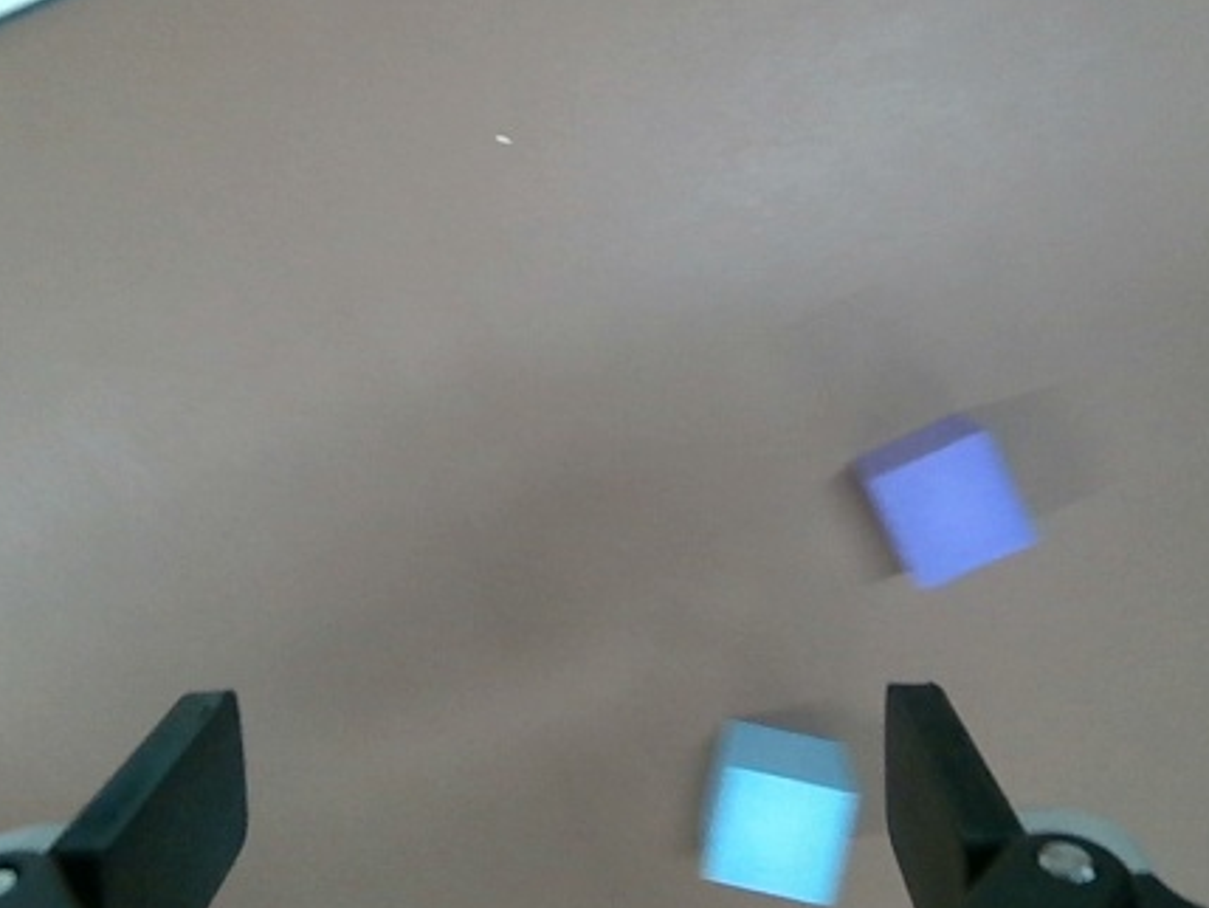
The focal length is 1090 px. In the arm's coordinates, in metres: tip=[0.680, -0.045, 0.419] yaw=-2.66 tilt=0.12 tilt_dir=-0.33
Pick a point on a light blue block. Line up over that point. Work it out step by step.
Light blue block: at (784, 785)
Going straight down, the gripper lands at: (676, 395)
Gap right in the image ~ 0.053 m
Gap up in the image ~ -0.187 m
Image right, in the arm's axes = (cos(yaw), sin(yaw)) = (cos(-2.66), sin(-2.66)) = (-0.886, -0.463)
Image up, in the arm's axes = (-sin(yaw), cos(yaw)) = (0.463, -0.886)
Move = gap right * image right + gap up * image up = 0.053 * (-0.886, -0.463) + (-0.187) * (0.463, -0.886) = (-0.134, 0.141) m
New position = tip + move = (0.680, -0.045) + (-0.134, 0.141) = (0.546, 0.096) m
Distance to move = sqrt((-0.134)**2 + 0.141**2) = 0.195 m
Lined up before moving (within 0.02 m)? 0.195 >= 0.02, so no
